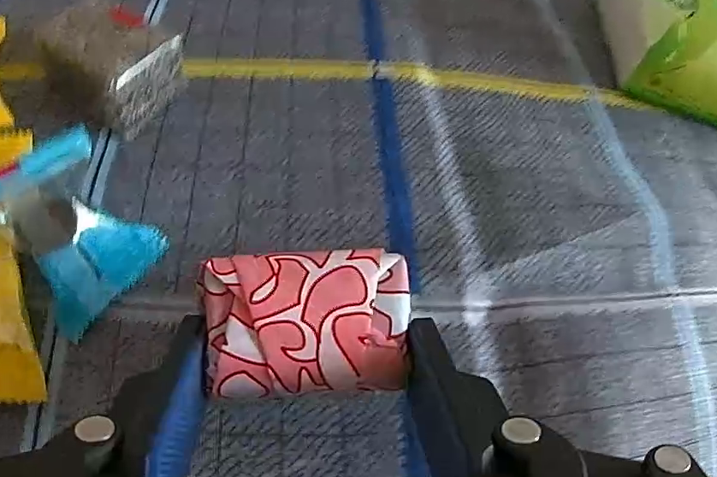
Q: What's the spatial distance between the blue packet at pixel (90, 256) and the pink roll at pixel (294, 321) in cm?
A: 6.9
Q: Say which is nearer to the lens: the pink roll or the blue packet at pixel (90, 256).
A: pink roll
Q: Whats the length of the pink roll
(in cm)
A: 4.3
